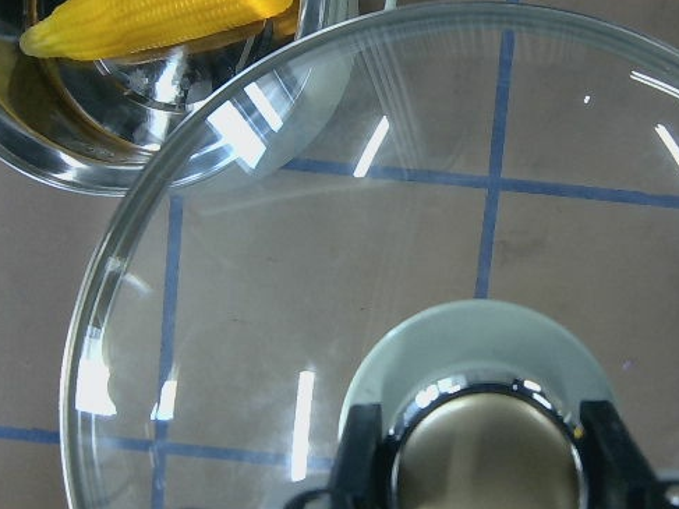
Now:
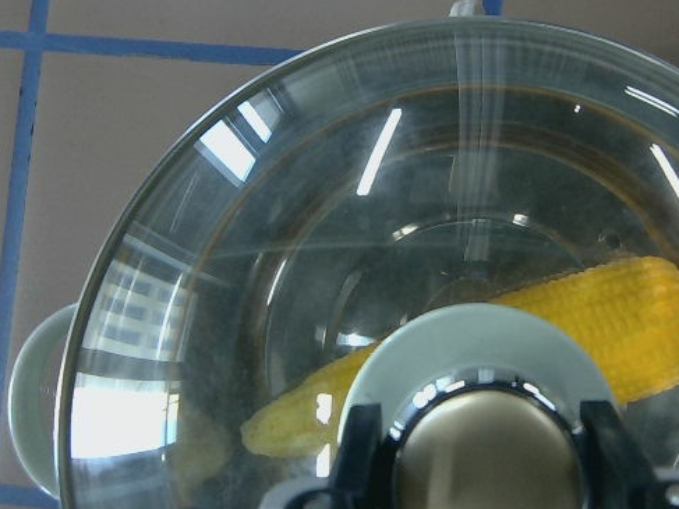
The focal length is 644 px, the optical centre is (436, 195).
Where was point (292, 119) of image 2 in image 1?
out of view
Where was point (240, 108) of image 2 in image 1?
out of view
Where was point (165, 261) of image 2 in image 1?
out of view
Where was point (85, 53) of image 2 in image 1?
out of view
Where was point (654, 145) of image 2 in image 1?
out of view
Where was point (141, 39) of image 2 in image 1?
out of view
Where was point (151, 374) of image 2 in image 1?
out of view
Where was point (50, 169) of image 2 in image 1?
out of view
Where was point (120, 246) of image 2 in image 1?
out of view
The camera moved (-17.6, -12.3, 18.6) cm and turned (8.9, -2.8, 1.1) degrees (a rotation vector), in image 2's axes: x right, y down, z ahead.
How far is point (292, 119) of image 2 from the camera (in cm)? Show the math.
Match in image 1: out of view, so can't triangulate
Depth by eye ≈ 21.1 cm
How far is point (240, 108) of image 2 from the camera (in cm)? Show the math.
Match in image 1: out of view, so can't triangulate
Depth by eye ≈ 20.3 cm
